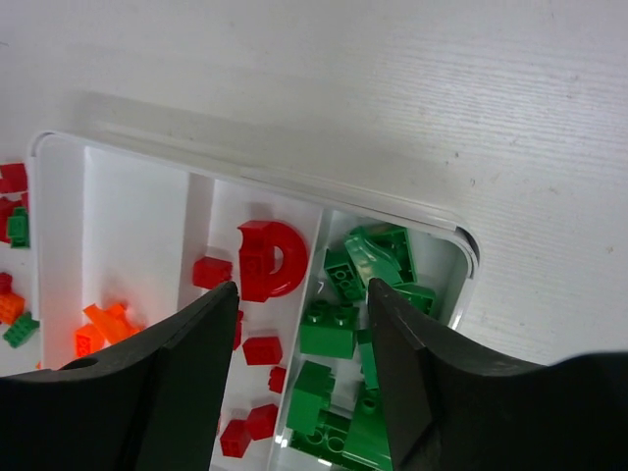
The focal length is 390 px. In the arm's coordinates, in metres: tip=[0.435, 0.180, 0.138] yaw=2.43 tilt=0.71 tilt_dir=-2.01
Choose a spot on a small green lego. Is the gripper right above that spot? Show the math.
Small green lego: pixel (23, 329)
Where the gripper would land: (342, 240)
Gap right in the image ≈ -0.272 m
Gap up in the image ≈ -0.086 m
Image right, in the arm's axes = (cos(yaw), sin(yaw)) = (cos(2.43), sin(2.43)) = (-0.757, 0.653)
Image up, in the arm's axes = (-sin(yaw), cos(yaw)) = (-0.653, -0.757)
Move = gap right * image right + gap up * image up = -0.272 * (-0.757, 0.653) + (-0.086) * (-0.653, -0.757) = (0.262, -0.113) m
Goal = tip + move = (0.435, 0.180) + (0.262, -0.113) = (0.697, 0.067) m
Length of the move = sqrt(0.262^2 + (-0.113)^2) = 0.285 m
Lined up (within 0.02 m)? 0.285 >= 0.02, so no
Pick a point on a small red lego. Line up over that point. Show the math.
Small red lego: pixel (262, 417)
Where the gripper would land: (342, 240)
Gap right in the image ≈ -0.059 m
Gap up in the image ≈ -0.133 m
Image right, in the arm's axes = (cos(yaw), sin(yaw)) = (cos(2.43), sin(2.43)) = (-0.757, 0.653)
Image up, in the arm's axes = (-sin(yaw), cos(yaw)) = (-0.653, -0.757)
Move = gap right * image right + gap up * image up = -0.059 * (-0.757, 0.653) + (-0.133) * (-0.653, -0.757) = (0.132, 0.062) m
Goal = tip + move = (0.435, 0.180) + (0.132, 0.062) = (0.567, 0.242) m
Length of the move = sqrt(0.132^2 + 0.062^2) = 0.146 m
Already lined up (within 0.02 m)? 0.146 >= 0.02, so no
